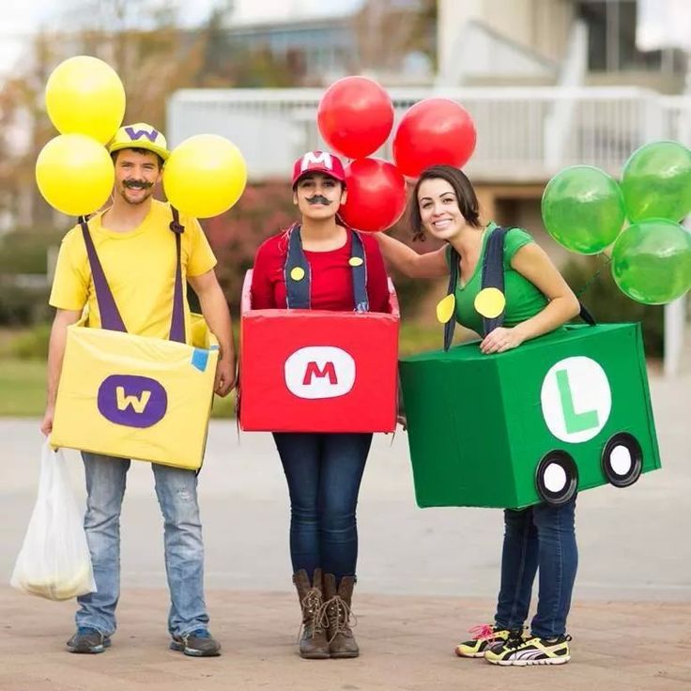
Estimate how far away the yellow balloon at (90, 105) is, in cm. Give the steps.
Opposite edges: (86, 55), (86, 136)
Real span ~ 29.3 cm
Span in the image = 136 - 55 = 81 px
Focal length ~ 3150 px
Distance = focal length * real span / span in the image = 3150 * 29.3 / 81 = 1139.4 cm
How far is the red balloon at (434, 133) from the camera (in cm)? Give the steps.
Opposite edges: (392, 138), (476, 138)
Real span ~ 31.7 cm
Span in the image = 476 - 392 = 84 px
Distance = focal length * real span / span in the image = 3150 * 31.7 / 84 = 1188.8 cm
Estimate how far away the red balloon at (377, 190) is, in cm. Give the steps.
Opposite edges: (372, 157), (372, 233)
Real span ~ 28.0 cm
Span in the image = 233 - 157 = 76 px
Distance = focal length * real span / span in the image = 3150 * 28.0 / 76 = 1160.5 cm
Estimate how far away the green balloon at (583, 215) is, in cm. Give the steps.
Opposite edges: (583, 165), (583, 255)
Real span ~ 32.7 cm
Span in the image = 255 - 165 = 90 px
Distance = focal length * real span / span in the image = 3150 * 32.7 / 90 = 1144.5 cm
